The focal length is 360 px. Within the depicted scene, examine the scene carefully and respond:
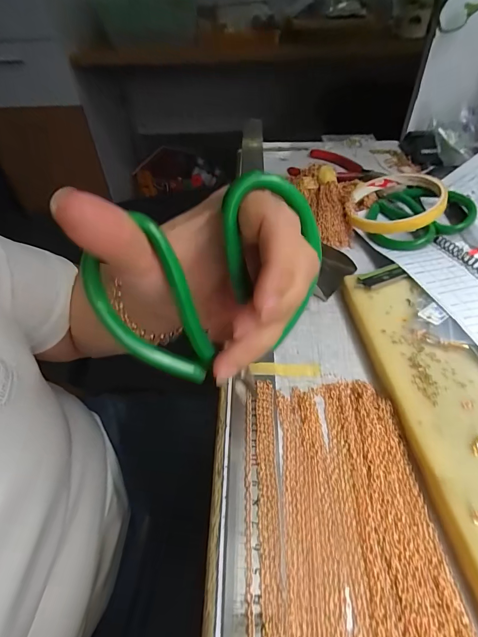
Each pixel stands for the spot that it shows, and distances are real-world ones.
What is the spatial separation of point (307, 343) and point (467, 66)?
0.43m

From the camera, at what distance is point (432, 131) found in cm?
42.9

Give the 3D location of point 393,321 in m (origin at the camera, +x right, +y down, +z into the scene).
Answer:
(0.108, 0.002, 0.251)

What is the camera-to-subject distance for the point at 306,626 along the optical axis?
6.15 inches

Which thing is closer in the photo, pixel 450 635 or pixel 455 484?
pixel 450 635

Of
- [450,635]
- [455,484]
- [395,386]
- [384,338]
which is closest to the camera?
[450,635]

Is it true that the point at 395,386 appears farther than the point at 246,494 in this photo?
Yes

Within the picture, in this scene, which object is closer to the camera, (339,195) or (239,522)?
(239,522)

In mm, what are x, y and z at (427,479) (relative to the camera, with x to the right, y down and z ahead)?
(99, 84, 187)

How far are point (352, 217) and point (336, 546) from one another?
267 millimetres

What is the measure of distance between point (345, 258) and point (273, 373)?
0.13 metres

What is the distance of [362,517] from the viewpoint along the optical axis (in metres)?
0.18

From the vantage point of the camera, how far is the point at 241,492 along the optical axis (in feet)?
0.64

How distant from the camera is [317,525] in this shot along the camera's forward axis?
0.18 meters

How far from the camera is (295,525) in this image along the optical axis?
18.3cm

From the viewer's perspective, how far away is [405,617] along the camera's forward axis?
15.6 cm

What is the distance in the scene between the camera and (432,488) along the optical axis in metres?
0.18

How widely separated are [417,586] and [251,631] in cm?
7.7

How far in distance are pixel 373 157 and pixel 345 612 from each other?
0.47 metres

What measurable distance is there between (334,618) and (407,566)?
0.04m

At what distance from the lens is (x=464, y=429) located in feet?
0.65

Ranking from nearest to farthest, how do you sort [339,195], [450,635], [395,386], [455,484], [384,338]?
[450,635]
[455,484]
[395,386]
[384,338]
[339,195]

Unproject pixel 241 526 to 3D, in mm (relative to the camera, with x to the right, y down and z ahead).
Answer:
(1, 107, 183)
